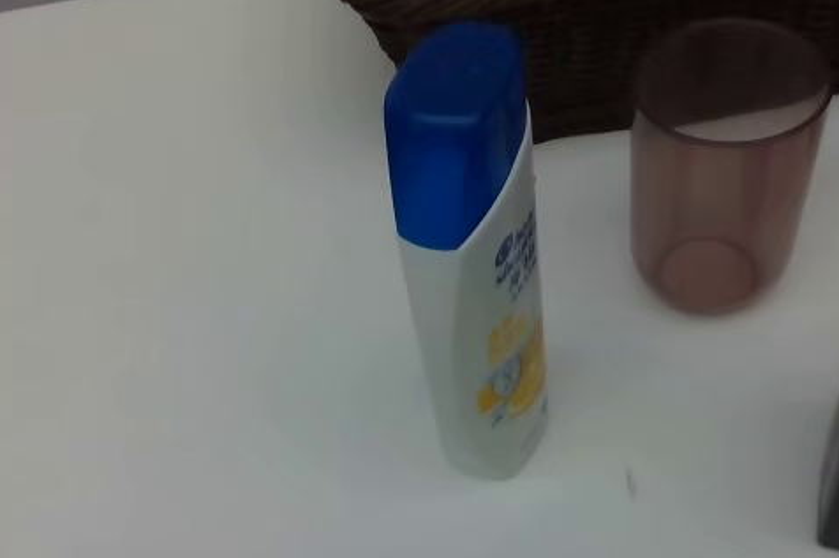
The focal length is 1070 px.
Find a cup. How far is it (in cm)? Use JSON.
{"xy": [723, 162], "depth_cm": 37.6}
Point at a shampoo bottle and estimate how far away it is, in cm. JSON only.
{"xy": [475, 301], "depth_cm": 33.6}
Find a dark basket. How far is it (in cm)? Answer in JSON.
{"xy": [607, 23], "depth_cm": 46.4}
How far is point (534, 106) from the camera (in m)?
0.501
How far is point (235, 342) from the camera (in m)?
0.472
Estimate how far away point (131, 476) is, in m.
0.436
